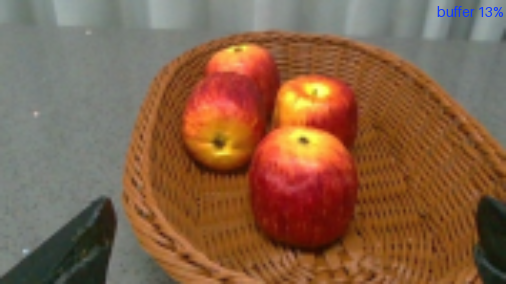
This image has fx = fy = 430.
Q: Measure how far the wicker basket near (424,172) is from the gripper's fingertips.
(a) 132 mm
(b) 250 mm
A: (b) 250 mm
